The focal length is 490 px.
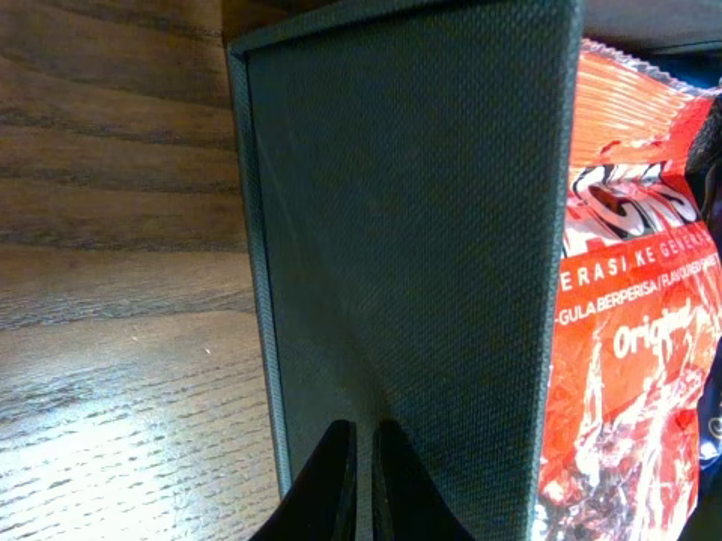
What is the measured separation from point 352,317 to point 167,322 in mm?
45

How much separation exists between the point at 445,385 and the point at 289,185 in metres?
0.052

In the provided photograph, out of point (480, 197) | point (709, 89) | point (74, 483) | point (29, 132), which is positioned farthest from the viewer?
point (709, 89)

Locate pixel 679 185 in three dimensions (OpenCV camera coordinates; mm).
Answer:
(91, -24, 138)

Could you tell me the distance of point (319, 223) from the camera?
9.7 centimetres

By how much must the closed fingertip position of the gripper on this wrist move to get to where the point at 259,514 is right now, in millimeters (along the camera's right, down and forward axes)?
(-28, 37, 46)

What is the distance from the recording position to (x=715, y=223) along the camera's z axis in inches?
6.92

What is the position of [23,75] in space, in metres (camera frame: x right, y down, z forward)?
(-0.059, -0.034, 0.085)

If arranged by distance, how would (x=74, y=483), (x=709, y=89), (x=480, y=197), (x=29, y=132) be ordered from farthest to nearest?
(x=709, y=89) → (x=74, y=483) → (x=29, y=132) → (x=480, y=197)

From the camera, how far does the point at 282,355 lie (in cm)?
12.5

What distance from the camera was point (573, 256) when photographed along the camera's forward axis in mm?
95

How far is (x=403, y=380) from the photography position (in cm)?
8.7

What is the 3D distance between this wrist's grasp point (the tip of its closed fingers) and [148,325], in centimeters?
5.3

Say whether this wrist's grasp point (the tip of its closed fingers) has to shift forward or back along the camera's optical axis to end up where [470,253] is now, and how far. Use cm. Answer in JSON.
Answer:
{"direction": "back", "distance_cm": 2.6}

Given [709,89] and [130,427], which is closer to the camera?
[130,427]

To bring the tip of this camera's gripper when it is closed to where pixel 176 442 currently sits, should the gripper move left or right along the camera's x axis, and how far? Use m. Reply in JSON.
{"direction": "left", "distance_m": 0.044}

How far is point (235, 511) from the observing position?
5.33 inches

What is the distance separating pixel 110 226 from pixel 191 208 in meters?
0.017

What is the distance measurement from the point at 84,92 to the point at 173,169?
0.021m

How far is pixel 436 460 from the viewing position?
0.085m

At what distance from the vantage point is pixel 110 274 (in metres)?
0.101

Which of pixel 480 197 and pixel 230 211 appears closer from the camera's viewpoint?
pixel 480 197

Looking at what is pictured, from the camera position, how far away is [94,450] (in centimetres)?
10.8

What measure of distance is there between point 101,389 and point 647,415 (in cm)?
12.5

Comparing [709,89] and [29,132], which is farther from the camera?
[709,89]

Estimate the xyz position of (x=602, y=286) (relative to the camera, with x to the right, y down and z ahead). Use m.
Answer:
(0.048, 0.003, 0.098)

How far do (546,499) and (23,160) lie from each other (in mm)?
117
